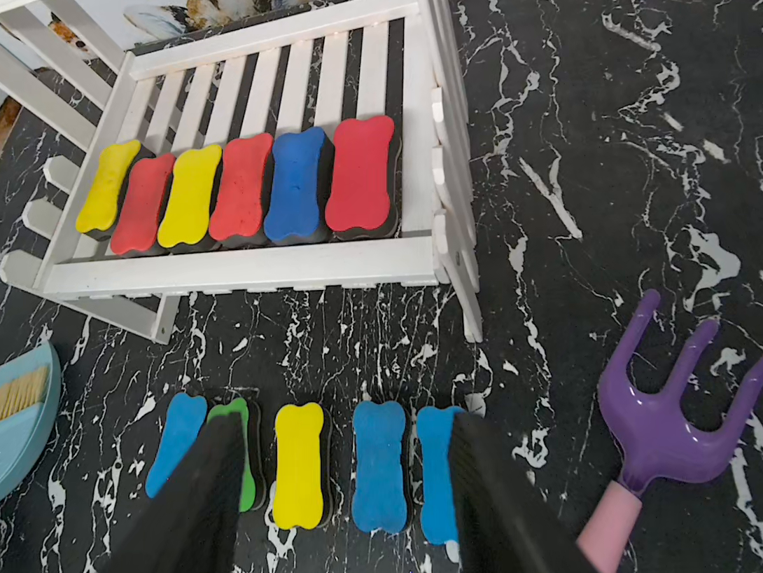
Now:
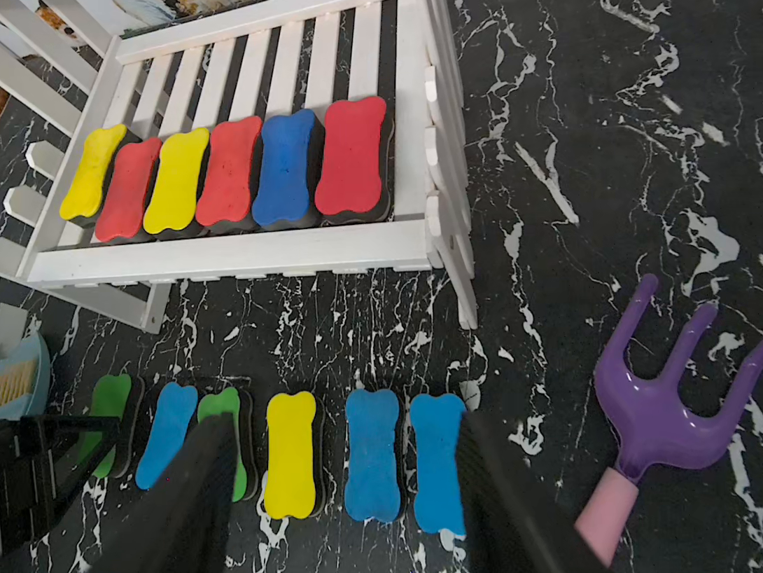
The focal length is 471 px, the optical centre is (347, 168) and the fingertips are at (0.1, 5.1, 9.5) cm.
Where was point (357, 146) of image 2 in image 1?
[366, 164]
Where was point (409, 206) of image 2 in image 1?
[416, 223]
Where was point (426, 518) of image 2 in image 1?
[432, 529]
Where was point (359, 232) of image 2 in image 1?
[367, 248]
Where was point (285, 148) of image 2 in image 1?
[296, 165]
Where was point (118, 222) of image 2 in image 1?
[133, 235]
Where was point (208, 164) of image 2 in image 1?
[221, 180]
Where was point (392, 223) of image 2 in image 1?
[399, 240]
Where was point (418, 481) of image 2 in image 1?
[425, 492]
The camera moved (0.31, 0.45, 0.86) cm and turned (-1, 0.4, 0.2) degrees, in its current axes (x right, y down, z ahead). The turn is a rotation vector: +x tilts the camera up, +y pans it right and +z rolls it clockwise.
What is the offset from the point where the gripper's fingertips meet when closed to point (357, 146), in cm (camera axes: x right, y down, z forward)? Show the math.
Same point in image 1: (366, 164)
Lens distortion: small, but non-square pixels can throw off triangulation
Estimated depth ≈ 26.7 cm
Right of the camera = (x − centre x) × depth / focal length = (357 − 347) × 26.7 / 471 = 0.6 cm
Down from the camera = (y − centre y) × depth / focal length = (146 − 168) × 26.7 / 471 = -1.2 cm
Offset = (right, down, depth) − fingertips = (0.6, -1.2, 26.7) − (0.1, 5.1, 9.5) = (0.5, -6.3, 17.2) cm
Is that point where the fingertips would close? no
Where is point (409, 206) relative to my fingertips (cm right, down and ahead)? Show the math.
Same point in image 1: (416, 223)
Lens distortion: small
Without the rotation = (416, 223) rotated by (1, -0.4, -0.2) degrees = (413, 214)
Disparity in y = 214 − 206 = 8 px, too small to triangulate
Estimated depth ≈ 26.0 cm
Right of the camera ≈ 3.5 cm
Down from the camera ≈ 1.9 cm
Offset = (right, down, depth) − fingertips = (3.5, 1.9, 26.0) − (0.1, 5.1, 9.5) = (3.4, -3.2, 16.5) cm
Is that point where the fingertips would close? no
